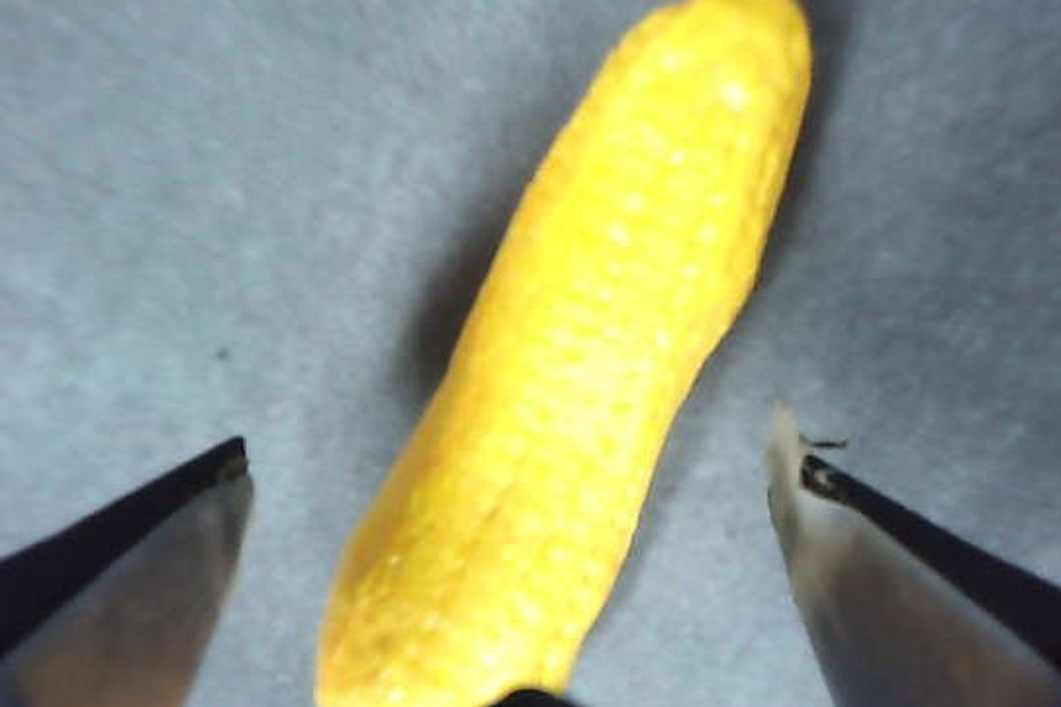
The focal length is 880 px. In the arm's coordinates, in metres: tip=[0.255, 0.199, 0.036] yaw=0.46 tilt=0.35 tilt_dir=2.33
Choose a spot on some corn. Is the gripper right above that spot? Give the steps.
Corn: at (482, 563)
Spot straight below the gripper: (515, 461)
Error right in the image ≈ -0.004 m
Error up in the image ≈ -0.012 m
Image right, in the arm's axes = (cos(yaw), sin(yaw)) = (cos(0.46), sin(0.46)) = (0.896, 0.444)
Image up, in the arm's axes = (-sin(yaw), cos(yaw)) = (-0.444, 0.896)
Move = error right × image right + error up × image up = -0.004 × (0.896, 0.444) + (-0.012) × (-0.444, 0.896) = (0.002, -0.013) m
Target = tip + move = (0.255, 0.199) + (0.002, -0.013) = (0.257, 0.186) m
Length of the move = √(0.002² + (-0.013)²) = 0.013 m
Lined up (within 0.02 m)? 0.013 < 0.02, so yes
